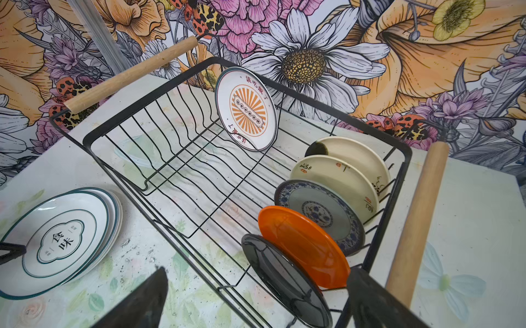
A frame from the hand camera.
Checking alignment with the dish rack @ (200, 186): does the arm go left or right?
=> left
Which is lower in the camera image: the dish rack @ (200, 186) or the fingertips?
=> The fingertips.
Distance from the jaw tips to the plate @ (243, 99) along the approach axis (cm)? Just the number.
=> 37.3
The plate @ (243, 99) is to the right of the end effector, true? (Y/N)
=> N.
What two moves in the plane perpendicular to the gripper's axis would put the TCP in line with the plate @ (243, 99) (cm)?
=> left by 2.6, up by 4.1
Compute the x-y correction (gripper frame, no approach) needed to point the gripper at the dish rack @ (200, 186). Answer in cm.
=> left by 12.9, down by 12.9
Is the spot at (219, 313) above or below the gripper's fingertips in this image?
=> Below.
